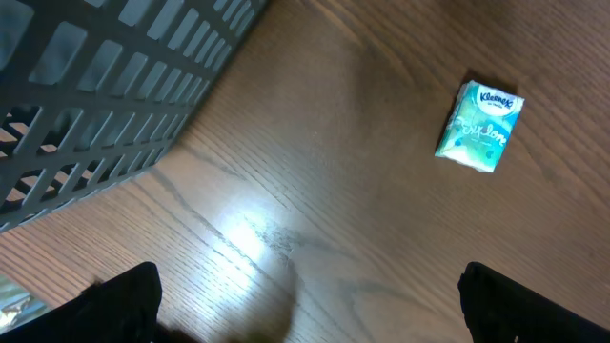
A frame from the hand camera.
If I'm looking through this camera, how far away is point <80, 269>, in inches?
14 inches
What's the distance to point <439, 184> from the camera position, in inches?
13 inches
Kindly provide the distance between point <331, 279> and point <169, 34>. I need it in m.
0.28 metres
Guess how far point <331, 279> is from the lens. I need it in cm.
34 centimetres
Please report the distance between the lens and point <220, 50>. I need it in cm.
27 centimetres
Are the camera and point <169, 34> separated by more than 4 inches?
yes
